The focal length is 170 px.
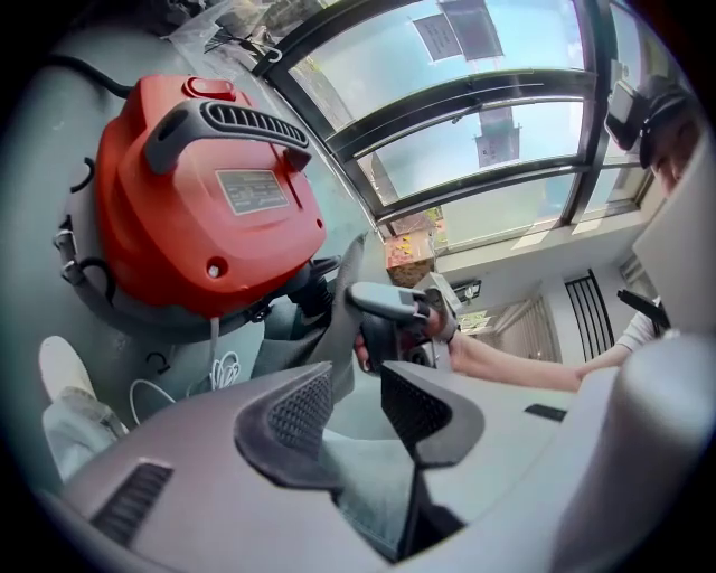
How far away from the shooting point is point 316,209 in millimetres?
167

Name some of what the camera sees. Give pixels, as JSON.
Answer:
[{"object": "bag", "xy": [342, 301]}]

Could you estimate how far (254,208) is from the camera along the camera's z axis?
103 millimetres

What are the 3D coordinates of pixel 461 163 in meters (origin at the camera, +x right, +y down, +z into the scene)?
(0.918, -1.071, 1.161)

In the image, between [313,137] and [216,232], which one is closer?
[216,232]

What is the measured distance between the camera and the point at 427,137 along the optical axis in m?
1.016

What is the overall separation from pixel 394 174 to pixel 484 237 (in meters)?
1.501

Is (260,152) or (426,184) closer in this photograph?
(260,152)

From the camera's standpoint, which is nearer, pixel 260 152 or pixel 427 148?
pixel 260 152

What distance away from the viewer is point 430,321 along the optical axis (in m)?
0.192

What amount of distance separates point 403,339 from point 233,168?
23.9 centimetres

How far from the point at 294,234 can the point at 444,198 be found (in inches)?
68.26

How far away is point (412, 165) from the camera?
1.256 meters

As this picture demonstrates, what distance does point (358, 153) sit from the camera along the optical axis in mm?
1189

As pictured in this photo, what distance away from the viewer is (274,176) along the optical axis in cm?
12.5

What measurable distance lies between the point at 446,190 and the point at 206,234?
6.009 ft

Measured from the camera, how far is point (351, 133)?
1041 mm

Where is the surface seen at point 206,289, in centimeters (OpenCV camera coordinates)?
(-8.0, 0.2, 7.2)
